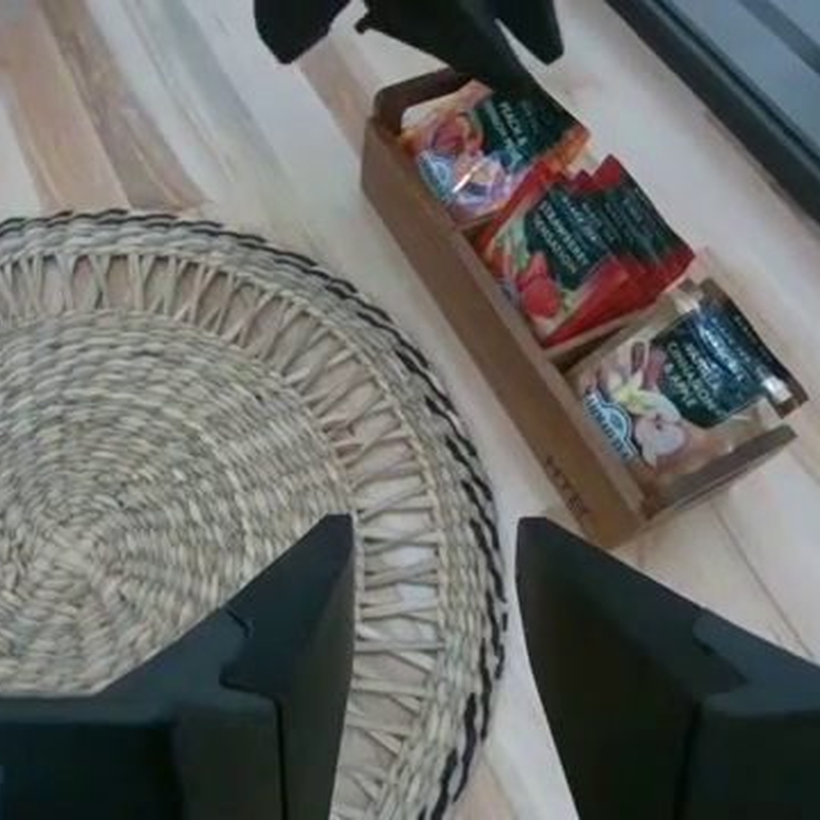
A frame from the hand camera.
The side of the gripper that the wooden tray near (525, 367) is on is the right.
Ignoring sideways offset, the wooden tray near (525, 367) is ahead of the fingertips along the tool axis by 22 cm.
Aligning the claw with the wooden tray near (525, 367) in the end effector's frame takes 6 cm to the right and 4 cm down.
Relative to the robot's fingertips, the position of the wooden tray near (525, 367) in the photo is higher.
